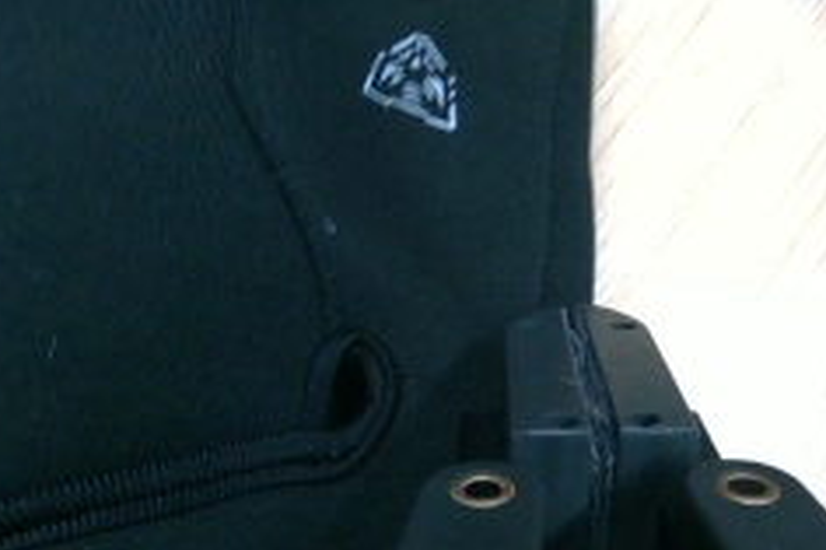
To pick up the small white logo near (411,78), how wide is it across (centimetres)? 1.5cm
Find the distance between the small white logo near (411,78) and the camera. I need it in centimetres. 12.9cm
